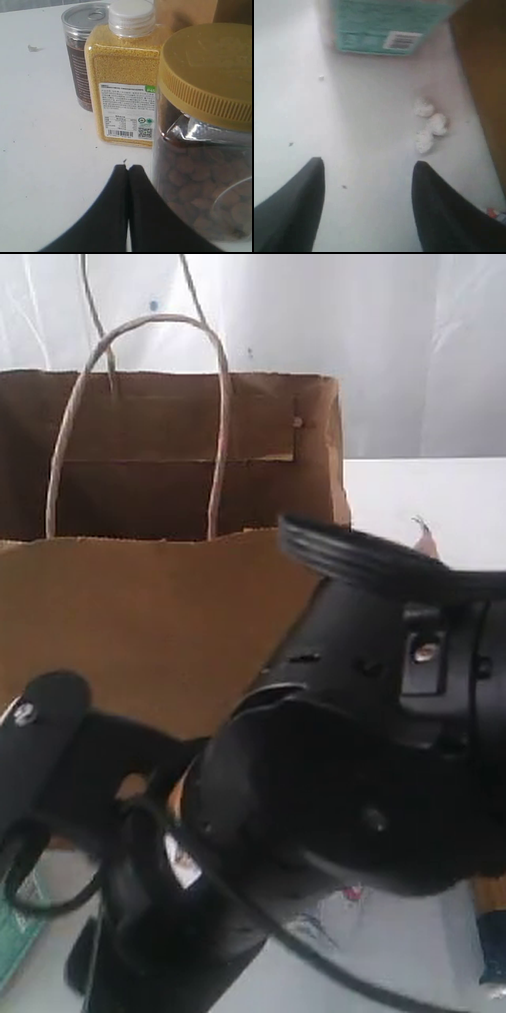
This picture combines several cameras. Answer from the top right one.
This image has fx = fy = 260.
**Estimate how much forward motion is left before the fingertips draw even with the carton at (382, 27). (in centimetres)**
Still 8 centimetres.

